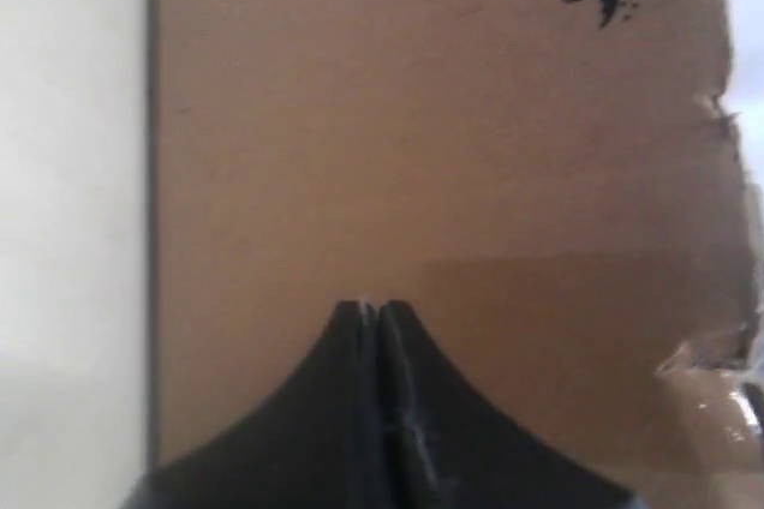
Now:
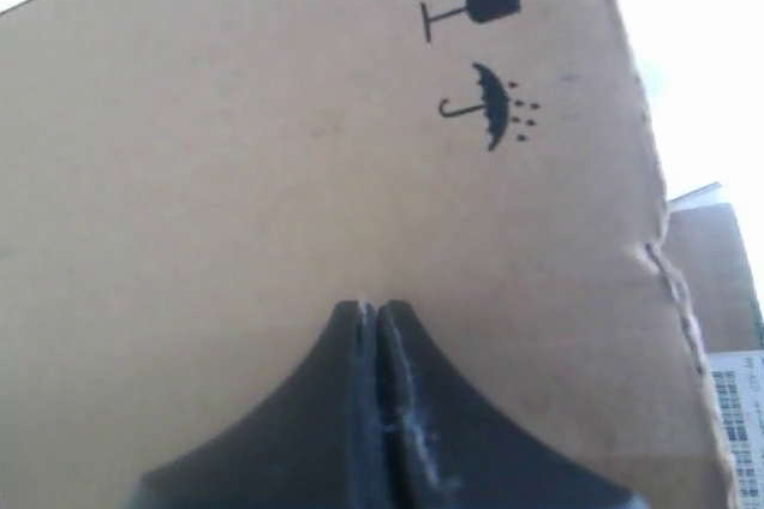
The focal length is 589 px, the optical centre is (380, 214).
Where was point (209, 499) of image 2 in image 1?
on the gripper
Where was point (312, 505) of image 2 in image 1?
on the gripper
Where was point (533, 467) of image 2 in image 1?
on the gripper
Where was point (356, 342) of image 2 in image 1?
on the gripper
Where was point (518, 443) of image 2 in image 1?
on the gripper
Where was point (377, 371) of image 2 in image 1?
on the gripper
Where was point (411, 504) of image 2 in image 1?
on the gripper
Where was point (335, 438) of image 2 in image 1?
on the gripper
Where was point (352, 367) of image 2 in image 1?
on the gripper
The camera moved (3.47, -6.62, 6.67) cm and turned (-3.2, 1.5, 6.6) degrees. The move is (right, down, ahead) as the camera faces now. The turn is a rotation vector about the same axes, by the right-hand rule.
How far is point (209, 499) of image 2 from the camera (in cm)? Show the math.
Same point in image 1: it moves with the camera, so can't triangulate
Depth by eye ~ 5.1 cm
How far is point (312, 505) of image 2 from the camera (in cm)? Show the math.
Same point in image 1: it moves with the camera, so can't triangulate
Depth by eye ~ 5.1 cm
